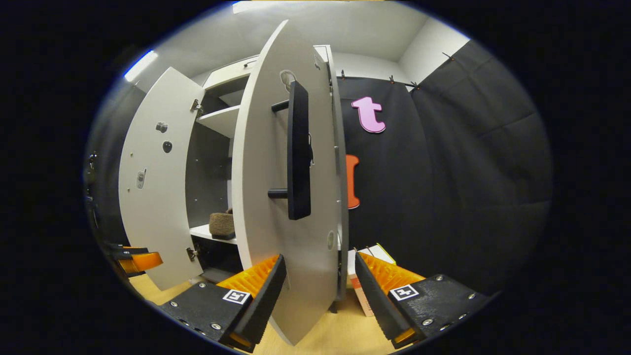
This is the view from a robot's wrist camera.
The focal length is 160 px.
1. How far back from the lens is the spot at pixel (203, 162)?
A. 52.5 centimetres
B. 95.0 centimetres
A.
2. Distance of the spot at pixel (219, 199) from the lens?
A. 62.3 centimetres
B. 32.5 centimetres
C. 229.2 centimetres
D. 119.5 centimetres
A.
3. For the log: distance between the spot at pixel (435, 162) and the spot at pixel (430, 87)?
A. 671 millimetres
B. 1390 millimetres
A.
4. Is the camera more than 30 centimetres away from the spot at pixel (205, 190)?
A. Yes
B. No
A.
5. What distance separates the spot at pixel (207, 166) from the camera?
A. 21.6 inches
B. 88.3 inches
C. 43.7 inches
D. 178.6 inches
A.
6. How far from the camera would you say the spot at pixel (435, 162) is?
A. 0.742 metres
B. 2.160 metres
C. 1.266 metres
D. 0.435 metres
A.
